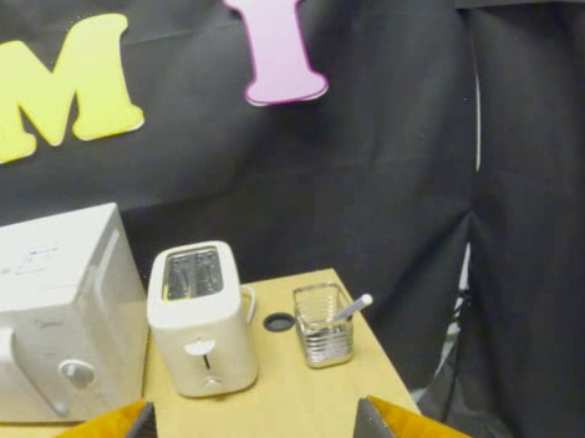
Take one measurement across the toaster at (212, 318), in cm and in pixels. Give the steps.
Actual span: about 12.9 cm
Edge pixels: (149, 323), (250, 316)
Span in the image = sqrt((250 - 149)^2 + (323 - 316)^2) = 101 px
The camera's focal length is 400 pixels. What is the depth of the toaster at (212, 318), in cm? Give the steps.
Distance = focal length * actual span / span in the image = 400 * 12.9 / 101 = 51.1 cm
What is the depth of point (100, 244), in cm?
51.9
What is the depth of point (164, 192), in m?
0.81
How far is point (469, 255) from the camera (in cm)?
94.8
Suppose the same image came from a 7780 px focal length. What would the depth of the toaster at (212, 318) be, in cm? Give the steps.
Distance = focal length * actual span / span in the image = 7780 * 12.9 / 101 = 993.7 cm
